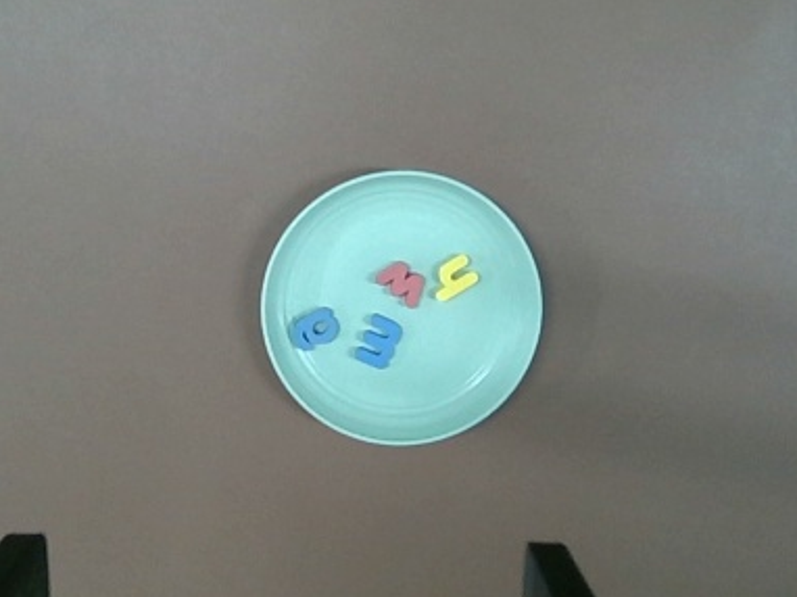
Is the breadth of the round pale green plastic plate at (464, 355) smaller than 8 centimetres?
Nope.
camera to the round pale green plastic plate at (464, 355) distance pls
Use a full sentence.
The distance from the camera to the round pale green plastic plate at (464, 355) is 598 millimetres.
